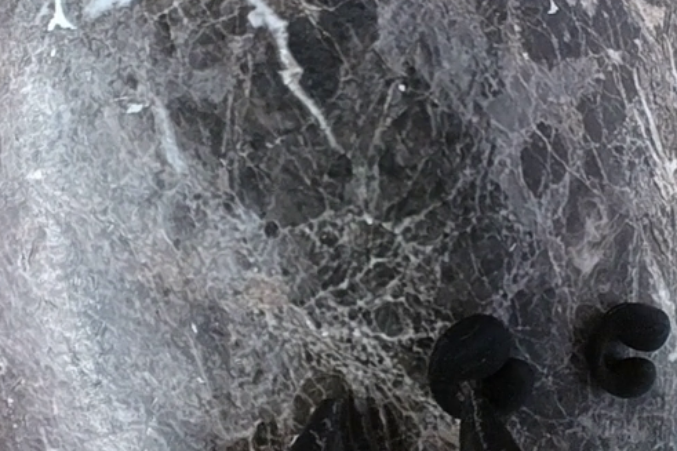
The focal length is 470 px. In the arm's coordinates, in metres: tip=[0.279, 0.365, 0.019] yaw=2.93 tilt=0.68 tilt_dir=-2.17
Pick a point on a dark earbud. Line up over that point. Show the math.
Dark earbud: pixel (637, 326)
Going straight down, the gripper lands at: (394, 409)
Gap right in the image ≈ 0.062 m
Gap up in the image ≈ 0.015 m
Image right, in the arm's axes = (cos(yaw), sin(yaw)) = (cos(2.93), sin(2.93)) = (-0.978, 0.210)
Image up, in the arm's axes = (-sin(yaw), cos(yaw)) = (-0.210, -0.978)
Move = gap right × image right + gap up × image up = 0.062 × (-0.978, 0.210) + 0.015 × (-0.210, -0.978) = (-0.064, -0.002) m
New position = tip + move = (0.279, 0.365) + (-0.064, -0.002) = (0.215, 0.363) m
Distance to move = √((-0.064)² + (-0.002)²) = 0.064 m
Already lined up (within 0.02 m)? 0.064 ≥ 0.02, so no
